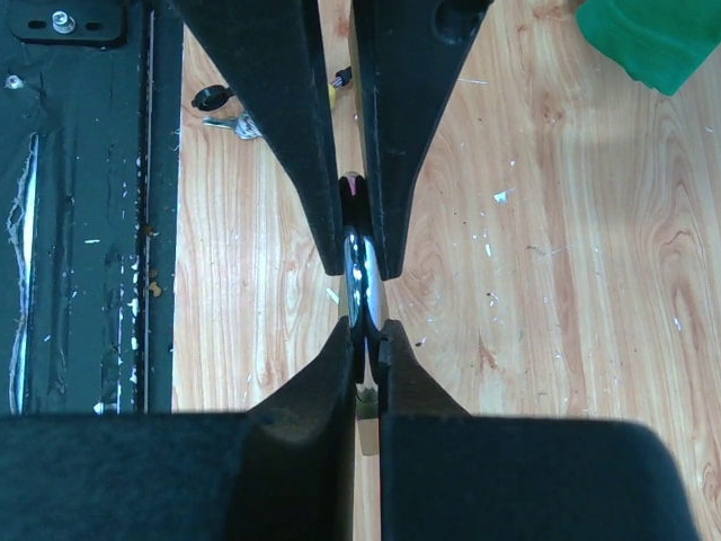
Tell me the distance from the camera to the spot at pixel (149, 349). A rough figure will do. About 0.31 m
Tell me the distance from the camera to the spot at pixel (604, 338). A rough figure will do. About 0.33 m
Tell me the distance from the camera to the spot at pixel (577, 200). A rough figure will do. About 0.35 m
